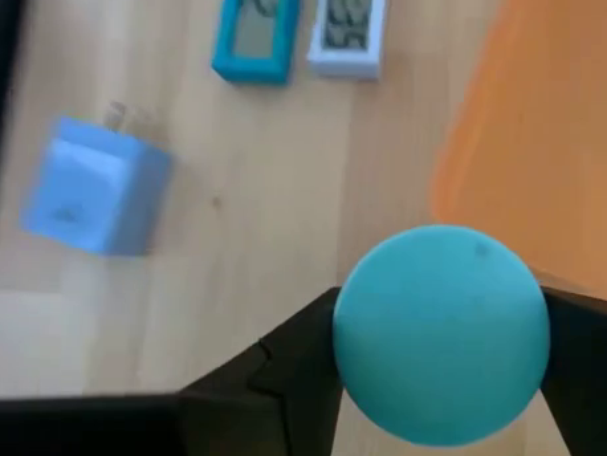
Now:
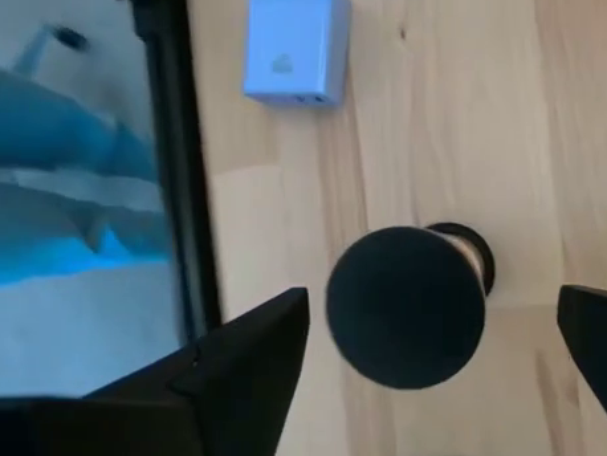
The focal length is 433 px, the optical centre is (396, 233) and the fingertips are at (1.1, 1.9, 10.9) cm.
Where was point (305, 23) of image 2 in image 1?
[104, 177]
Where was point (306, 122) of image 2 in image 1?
[99, 264]
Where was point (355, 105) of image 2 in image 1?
[156, 257]
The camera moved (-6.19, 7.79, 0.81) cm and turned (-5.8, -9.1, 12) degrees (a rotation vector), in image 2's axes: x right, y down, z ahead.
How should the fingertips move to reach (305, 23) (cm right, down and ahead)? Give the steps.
Same point in image 1: (104, 177)
Lens distortion: small
Without the rotation = (104, 177) rotated by (5.8, 9.1, -12) degrees = (183, 190)
Disparity in y = 190 - 23 = 167 px
Pixels from centre = 190 - 233 = -43 px
Depth = (focal length * move down - pixels from centre * move ahead) / disparity = (433 * 7.79 - (-43) * 0.81) / 167 = (3373.07 - (-34.83)) / 167 = 3407.9 / 167 = 20.4 cm
Right of the camera = (x - centre x) * depth / focal length = (305 - 396) * 20.4 / 433 = -4.3 cm
Down from the camera = (y - centre y) * depth / focal length = (23 - 233) * 20.4 / 433 = -9.9 cm
From the fingertips = (right, down, depth) - fingertips = (-4.3, -9.9, 20.4) - (1.1, 1.9, 10.9) = (-5.4, -11.8, 9.5) cm
Between the fingers? no
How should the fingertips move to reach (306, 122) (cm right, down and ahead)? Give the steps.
Same point in image 1: (99, 264)
Lens distortion: small
Without the rotation = (99, 264) rotated by (5.8, 9.1, -12) degrees = (199, 268)
Disparity in y = 268 - 122 = 146 px
Pixels from centre = 268 - 233 = 35 px
Depth = (focal length * move down - pixels from centre * move ahead) / disparity = (433 * 7.79 - 35 * 0.81) / 146 = (3373.07 - 28.35) / 146 = 3344.72 / 146 = 22.9 cm
Right of the camera = (x - centre x) * depth / focal length = (306 - 396) * 22.9 / 433 = -4.8 cm
Down from the camera = (y - centre y) * depth / focal length = (122 - 233) * 22.9 / 433 = -5.9 cm
From the fingertips = (right, down, depth) - fingertips = (-4.8, -5.9, 22.9) - (1.1, 1.9, 10.9) = (-5.9, -7.8, 12.0) cm
Between the fingers? no
